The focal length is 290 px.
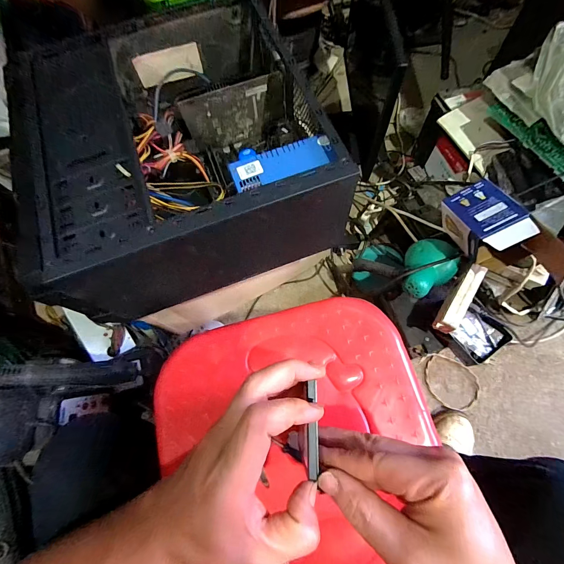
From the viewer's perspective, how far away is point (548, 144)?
1.759 feet

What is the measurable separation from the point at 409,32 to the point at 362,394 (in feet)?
4.08

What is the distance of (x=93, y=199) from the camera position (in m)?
0.35

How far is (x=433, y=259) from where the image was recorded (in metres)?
0.58

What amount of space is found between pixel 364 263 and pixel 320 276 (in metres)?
0.19

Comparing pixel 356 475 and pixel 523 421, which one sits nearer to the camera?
pixel 356 475

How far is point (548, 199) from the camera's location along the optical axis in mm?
610

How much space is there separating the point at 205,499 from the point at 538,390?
83.9 centimetres

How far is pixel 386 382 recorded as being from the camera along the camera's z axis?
0.30m

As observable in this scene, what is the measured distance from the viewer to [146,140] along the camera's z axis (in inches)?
16.56

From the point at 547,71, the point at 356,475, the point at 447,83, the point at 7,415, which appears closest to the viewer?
the point at 356,475

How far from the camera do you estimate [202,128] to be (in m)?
0.50

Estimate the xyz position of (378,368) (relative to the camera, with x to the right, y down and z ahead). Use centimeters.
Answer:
(10.1, 9.1, 30.3)

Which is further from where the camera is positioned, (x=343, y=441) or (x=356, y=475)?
(x=343, y=441)

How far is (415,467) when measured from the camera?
17.2cm

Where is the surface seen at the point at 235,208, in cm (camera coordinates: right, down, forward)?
(-5.3, -8.2, 33.8)

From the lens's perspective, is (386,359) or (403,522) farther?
(386,359)

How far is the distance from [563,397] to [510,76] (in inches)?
27.29

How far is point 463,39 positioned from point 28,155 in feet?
4.21

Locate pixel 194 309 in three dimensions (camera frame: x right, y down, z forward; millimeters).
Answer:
(-197, 63, 660)

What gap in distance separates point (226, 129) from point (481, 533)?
58.4 cm

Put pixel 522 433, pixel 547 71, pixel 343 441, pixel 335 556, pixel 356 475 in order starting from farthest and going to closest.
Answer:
1. pixel 522 433
2. pixel 547 71
3. pixel 335 556
4. pixel 343 441
5. pixel 356 475

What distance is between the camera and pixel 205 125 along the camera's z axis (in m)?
0.50
